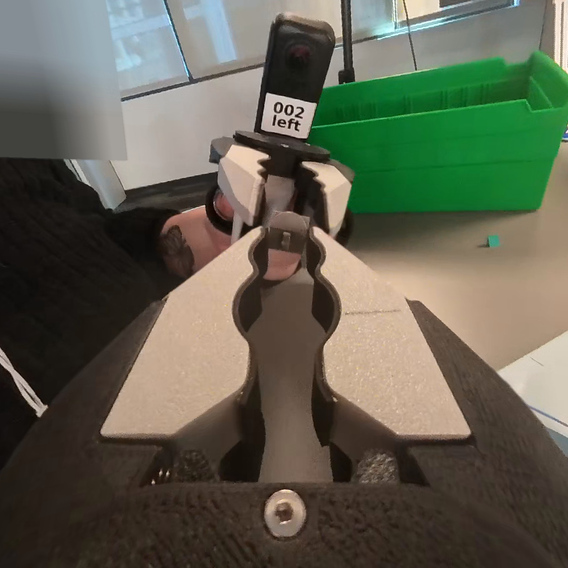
Operator: What's the spatial distance between the point at (207, 443) and the point at (521, 26) (cm)? Tell me briefly.
Robot: Close to 318.1 centimeters.
Operator: Checking: how far is the point at (276, 150) from my camera right now (cm)? Answer in a sentence.
Robot: That's 24.3 centimeters.
Operator: The point at (364, 397) nearer to the lens than the point at (521, 26)? Yes or no?
Robot: yes
Operator: What is the distance between the camera and the point at (409, 158) (cm)? Tell me briefly.
Robot: Roughly 33.1 centimeters.
Operator: Report the point-to-point distance between the point at (216, 17) and the point at (364, 397). I need it in cm. Answer in a sentence.
Robot: They're about 308.6 centimeters apart.
